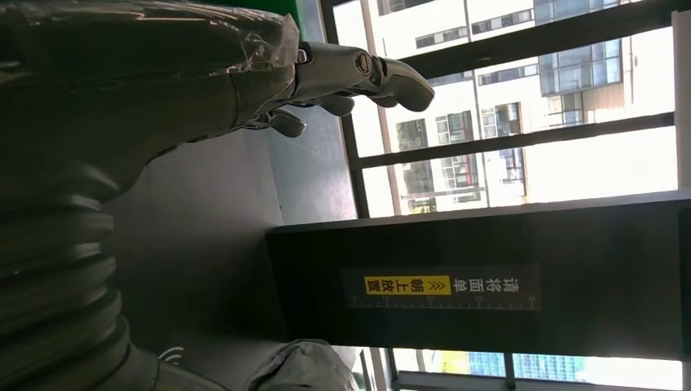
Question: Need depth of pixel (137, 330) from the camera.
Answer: It's roughly 0.259 m from the lens.

